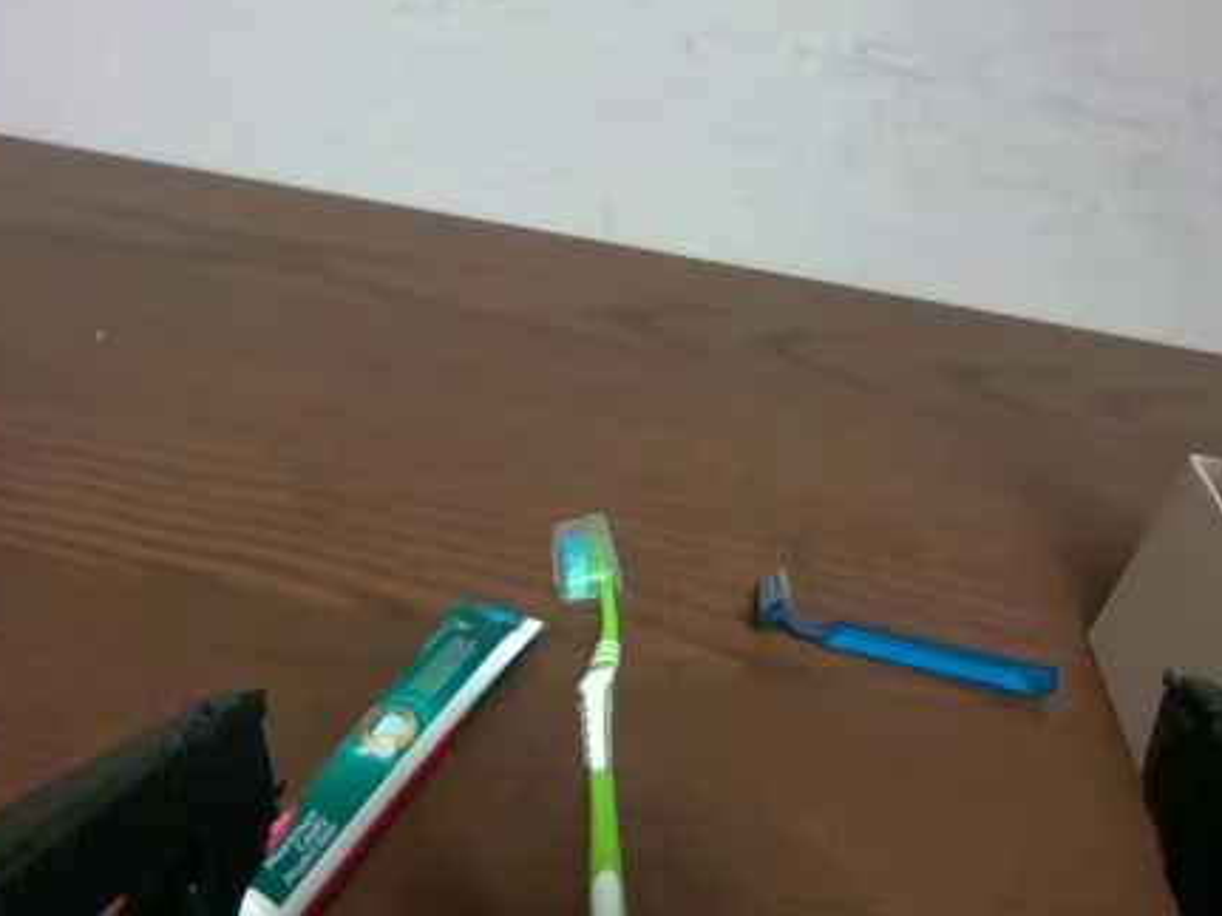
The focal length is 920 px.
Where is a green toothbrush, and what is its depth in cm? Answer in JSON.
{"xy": [588, 577], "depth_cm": 33.1}
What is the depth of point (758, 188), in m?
0.590
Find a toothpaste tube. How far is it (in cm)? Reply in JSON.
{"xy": [324, 832], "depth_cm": 22.8}
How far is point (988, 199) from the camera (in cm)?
58.7
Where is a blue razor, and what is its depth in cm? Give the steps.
Position in the image: (985, 670)
Endpoints: (758, 591), (1048, 697)
Size in the image = √((1048 - 758)² + (697 - 591)²) = 309 px
Real size ≈ 11.2 cm
Distance = focal length × real size / size in the image = 920 × 11.2 / 309 = 33.3 cm
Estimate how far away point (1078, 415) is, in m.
0.527
